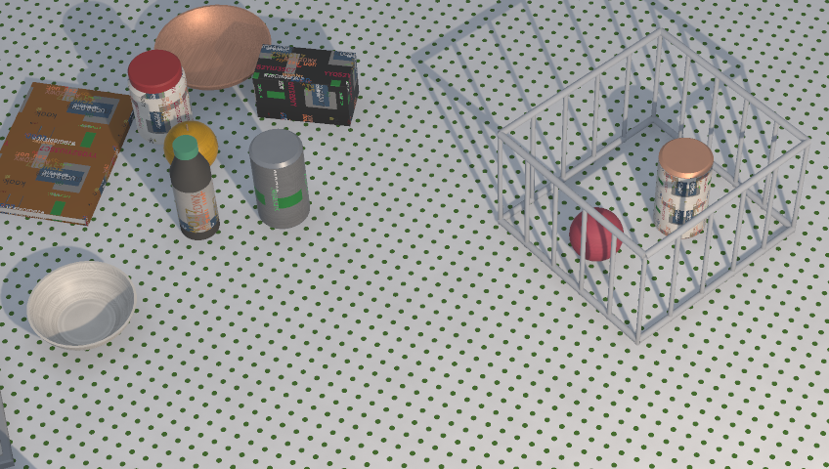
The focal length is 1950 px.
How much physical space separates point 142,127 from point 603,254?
629 mm

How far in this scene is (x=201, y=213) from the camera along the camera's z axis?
7.904 feet

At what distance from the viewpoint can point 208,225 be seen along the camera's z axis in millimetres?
2431

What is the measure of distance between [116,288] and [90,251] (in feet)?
0.29

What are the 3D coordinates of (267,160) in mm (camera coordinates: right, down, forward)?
(-178, -90, 2364)

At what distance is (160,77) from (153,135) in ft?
0.30

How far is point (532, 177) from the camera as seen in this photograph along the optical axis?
2426mm

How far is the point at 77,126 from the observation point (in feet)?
8.41

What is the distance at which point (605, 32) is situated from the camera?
8.716 ft

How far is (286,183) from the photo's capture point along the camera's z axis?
238.5 cm

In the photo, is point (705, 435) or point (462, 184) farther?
point (462, 184)

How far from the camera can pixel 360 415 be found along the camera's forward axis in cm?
226.7

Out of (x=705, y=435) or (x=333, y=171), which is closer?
(x=705, y=435)

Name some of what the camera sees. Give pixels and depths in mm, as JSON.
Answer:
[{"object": "ball", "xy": [594, 235], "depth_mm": 2352}, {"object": "bowl", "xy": [81, 305], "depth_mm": 2382}]

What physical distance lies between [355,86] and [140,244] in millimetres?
359

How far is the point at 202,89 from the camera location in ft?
8.45

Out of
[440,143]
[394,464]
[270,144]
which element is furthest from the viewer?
[440,143]

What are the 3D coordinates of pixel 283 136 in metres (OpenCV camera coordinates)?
(-0.160, -0.120, 2.389)
